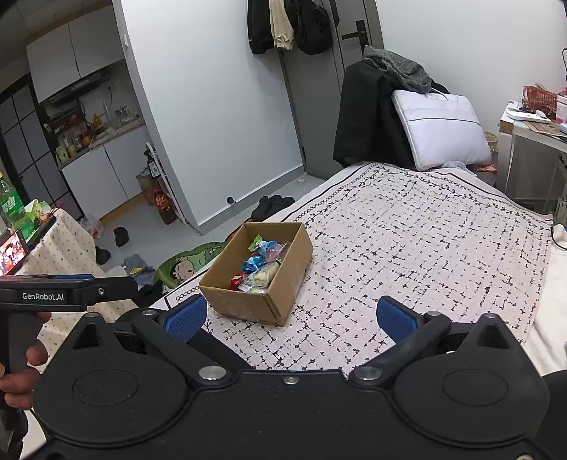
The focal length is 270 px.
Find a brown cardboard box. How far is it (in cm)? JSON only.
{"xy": [272, 307], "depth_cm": 42.5}
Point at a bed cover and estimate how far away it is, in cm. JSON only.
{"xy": [439, 240], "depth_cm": 51.9}
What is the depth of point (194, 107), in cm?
129.7
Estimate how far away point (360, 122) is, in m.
0.78
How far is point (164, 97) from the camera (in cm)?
116.5
